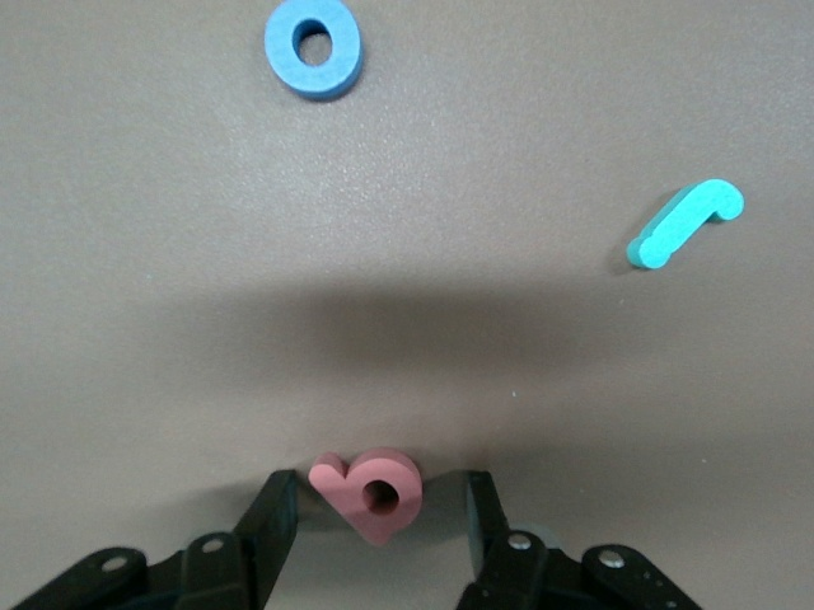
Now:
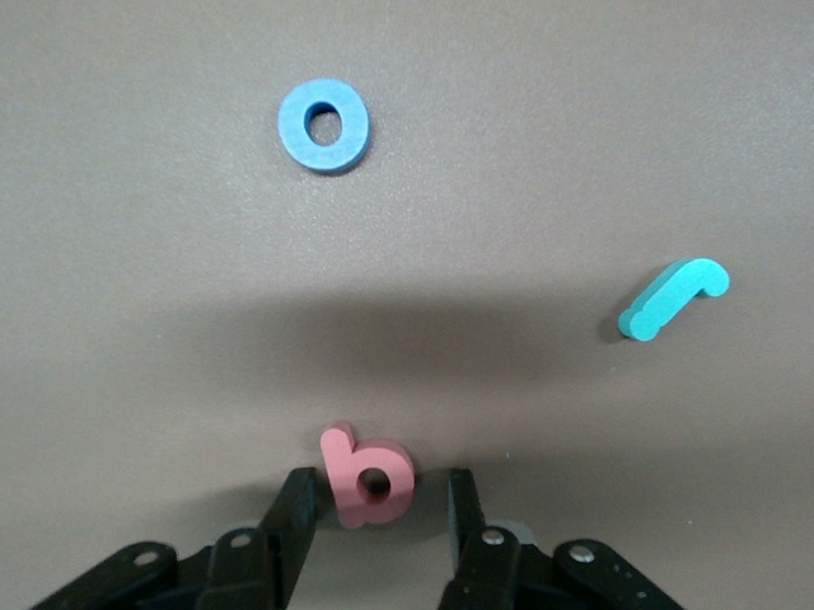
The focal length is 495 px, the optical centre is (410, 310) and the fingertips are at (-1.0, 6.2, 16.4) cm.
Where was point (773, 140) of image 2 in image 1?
[790, 53]
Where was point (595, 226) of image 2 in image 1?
[602, 150]
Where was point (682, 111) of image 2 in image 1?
[692, 23]
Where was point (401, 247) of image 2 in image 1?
[398, 176]
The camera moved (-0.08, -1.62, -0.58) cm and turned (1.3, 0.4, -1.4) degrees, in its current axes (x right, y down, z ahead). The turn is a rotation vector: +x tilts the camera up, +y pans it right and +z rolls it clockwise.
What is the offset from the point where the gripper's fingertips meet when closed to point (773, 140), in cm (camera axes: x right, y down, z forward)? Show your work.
In image 1: (790, 53)
Lens distortion: small
With the camera's turn undone = (790, 53) rotated by (-1.3, -0.4, 1.4) degrees = (786, 78)
Shift in y = 78 - 140 = -62 px
Pixels from centre = 78 - 310 = -232 px
Depth = (focal length * move down - pixels from centre * move ahead) / shift = (495 * (-1.62) - (-232) * (-0.58)) / (-62) = (-801.9 - 134.56) / (-62) = -936.46 / (-62) = 15.1 cm
Right of the camera ≈ 11.2 cm
Down from the camera ≈ -5.3 cm
Offset = (right, down, depth) - fingertips = (11.2, -5.3, 15.1) - (-1.0, 6.2, 16.4) = (12.2, -11.5, -1.3) cm
If I closed now, would that point be between the fingertips? no
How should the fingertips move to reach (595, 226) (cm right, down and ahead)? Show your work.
In image 1: (602, 150)
Lens distortion: small
With the camera's turn undone = (602, 150) rotated by (-1.3, -0.4, 1.4) degrees = (600, 167)
Shift in y = 167 - 226 = -59 px
Pixels from centre = 167 - 310 = -143 px
Depth = (focal length * move down - pixels from centre * move ahead) / shift = (495 * (-1.62) - (-143) * (-0.58)) / (-59) = (-801.9 - 82.94) / (-59) = -884.84 / (-59) = 15.0 cm
Right of the camera = (x - centre x) * depth / focal length = (595 - 410) * 15.0 / 495 = 5.6 cm
Down from the camera = (y - centre y) * depth / focal length = (226 - 310) * 15.0 / 495 = -2.5 cm
Offset = (right, down, depth) - fingertips = (5.6, -2.5, 15.0) - (-1.0, 6.2, 16.4) = (6.6, -8.7, -1.4) cm
If I closed now, would that point be between the fingertips? no
